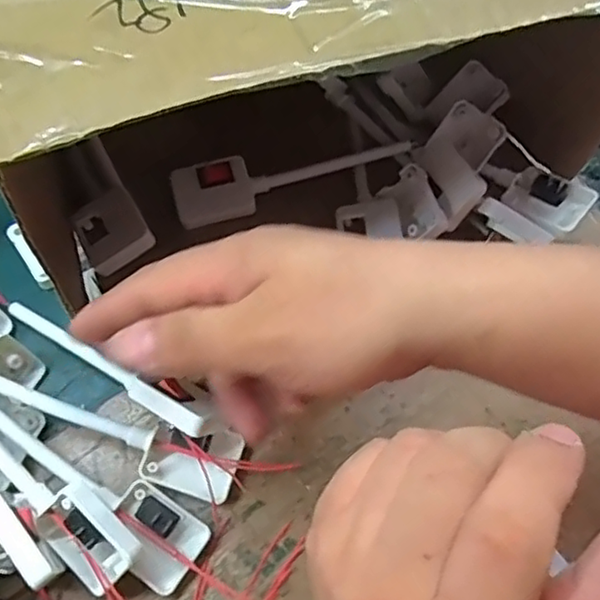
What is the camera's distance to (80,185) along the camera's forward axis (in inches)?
15.16

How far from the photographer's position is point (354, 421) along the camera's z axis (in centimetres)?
35.1

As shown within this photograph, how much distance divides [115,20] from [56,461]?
206 millimetres

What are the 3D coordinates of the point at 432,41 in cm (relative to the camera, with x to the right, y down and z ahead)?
(5.1, -9.9, 24.0)

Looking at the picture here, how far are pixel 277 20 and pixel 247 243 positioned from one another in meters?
0.09

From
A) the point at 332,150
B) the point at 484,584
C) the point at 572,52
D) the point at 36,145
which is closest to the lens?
the point at 484,584

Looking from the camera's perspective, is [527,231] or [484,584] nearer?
[484,584]

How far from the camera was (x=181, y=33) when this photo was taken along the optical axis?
235 millimetres

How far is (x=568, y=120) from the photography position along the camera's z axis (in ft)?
1.21

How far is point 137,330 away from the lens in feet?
0.76

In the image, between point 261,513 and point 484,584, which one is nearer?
point 484,584

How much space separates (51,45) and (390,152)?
22.7 cm

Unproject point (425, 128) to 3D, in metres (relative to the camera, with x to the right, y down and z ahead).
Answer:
(0.085, -0.117, 0.426)

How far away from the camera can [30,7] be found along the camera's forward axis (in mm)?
240

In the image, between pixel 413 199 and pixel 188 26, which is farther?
pixel 413 199

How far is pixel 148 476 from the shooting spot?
12.54 inches

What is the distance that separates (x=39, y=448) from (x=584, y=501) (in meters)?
0.29

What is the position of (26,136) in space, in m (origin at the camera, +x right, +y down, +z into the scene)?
(-0.095, -0.057, 0.217)

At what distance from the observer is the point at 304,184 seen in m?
0.40

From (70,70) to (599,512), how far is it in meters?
0.33

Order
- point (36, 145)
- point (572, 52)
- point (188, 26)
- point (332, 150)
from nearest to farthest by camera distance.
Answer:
point (36, 145) < point (188, 26) < point (572, 52) < point (332, 150)

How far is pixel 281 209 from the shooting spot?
0.39 m

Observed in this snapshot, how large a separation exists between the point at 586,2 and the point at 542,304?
13.3 centimetres
